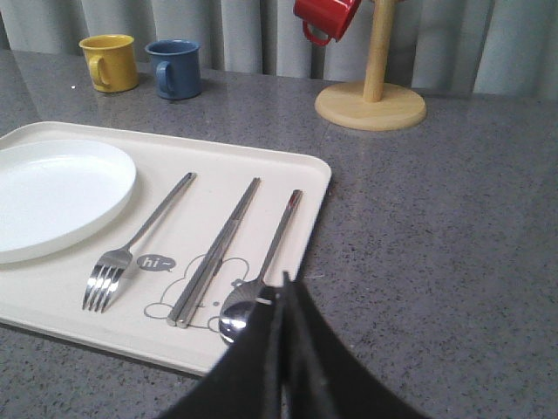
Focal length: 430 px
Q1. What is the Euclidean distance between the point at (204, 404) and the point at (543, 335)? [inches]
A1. 11.5 in

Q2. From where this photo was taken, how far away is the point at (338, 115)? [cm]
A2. 54.8 cm

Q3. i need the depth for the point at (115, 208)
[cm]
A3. 37.7 cm

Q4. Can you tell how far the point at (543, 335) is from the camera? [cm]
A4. 28.4 cm

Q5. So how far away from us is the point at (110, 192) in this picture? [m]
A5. 0.415 m

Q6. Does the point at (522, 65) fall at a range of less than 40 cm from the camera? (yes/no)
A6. no

